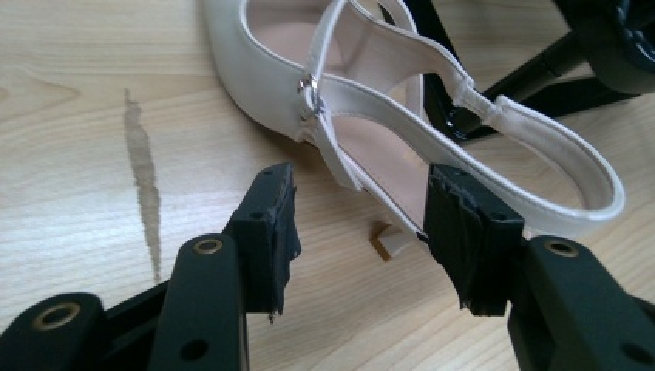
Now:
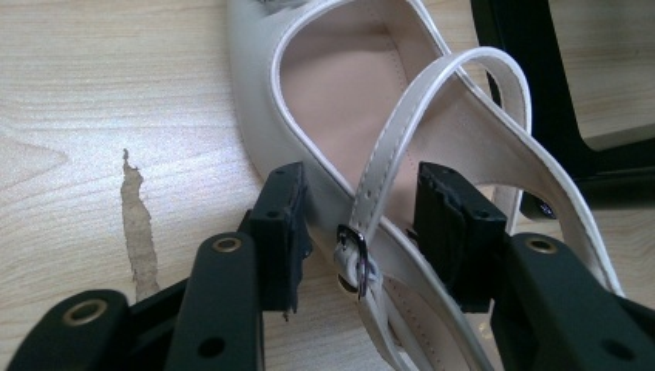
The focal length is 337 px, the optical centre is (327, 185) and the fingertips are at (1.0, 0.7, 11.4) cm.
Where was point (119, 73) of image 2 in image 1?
[120, 37]
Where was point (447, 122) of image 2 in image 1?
[367, 55]
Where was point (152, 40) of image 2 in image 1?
[144, 17]
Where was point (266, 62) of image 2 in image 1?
[235, 7]
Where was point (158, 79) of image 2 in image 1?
[151, 42]
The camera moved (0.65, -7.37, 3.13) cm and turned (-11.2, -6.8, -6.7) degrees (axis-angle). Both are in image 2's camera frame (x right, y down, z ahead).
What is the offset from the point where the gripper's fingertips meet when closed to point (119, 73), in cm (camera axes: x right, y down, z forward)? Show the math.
Same point in image 1: (120, 37)
Lens distortion: small
Without the rotation = (120, 37) rotated by (11.2, 6.8, 6.7) degrees = (174, -60)
Shift in y = -60 − 73 = -133 px
Pixels from centre = -60 − 185 = -245 px
Depth = (focal length × move down − pixels from centre × move ahead) / shift = (337 × (-7.37) − (-245) × 3.13) / (-133) = (-2483.69 − (-766.85)) / (-133) = -1716.84 / (-133) = 12.9 cm
Right of the camera ≈ -8.1 cm
Down from the camera ≈ -4.4 cm
From the fingertips = (right, down, depth) − fingertips = (-8.1, -4.4, 12.9) − (1.0, 0.7, 11.4) = (-9.1, -5.1, 1.5) cm
Between the fingers? no
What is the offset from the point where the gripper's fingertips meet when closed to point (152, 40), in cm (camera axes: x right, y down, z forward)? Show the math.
Same point in image 1: (144, 17)
Lens distortion: small
Without the rotation = (144, 17) rotated by (11.2, 6.8, 6.7) degrees = (199, -83)
Shift in y = -83 − 40 = -123 px
Pixels from centre = -83 − 185 = -268 px
Depth = (focal length × move down − pixels from centre × move ahead) / shift = (337 × (-7.37) − (-268) × 3.13) / (-123) = (-2483.69 − (-838.84)) / (-123) = -1644.85 / (-123) = 13.4 cm
Right of the camera = (x − centre x) × depth / focal length = (152 − 327) × 13.4 / 337 = -7.0 cm
Down from the camera = (y − centre y) × depth / focal length = (40 − 185) × 13.4 / 337 = -5.8 cm
From the fingertips = (right, down, depth) − fingertips = (-7.0, -5.8, 13.4) − (1.0, 0.7, 11.4) = (-8.0, -6.5, 2.0) cm
Between the fingers? no
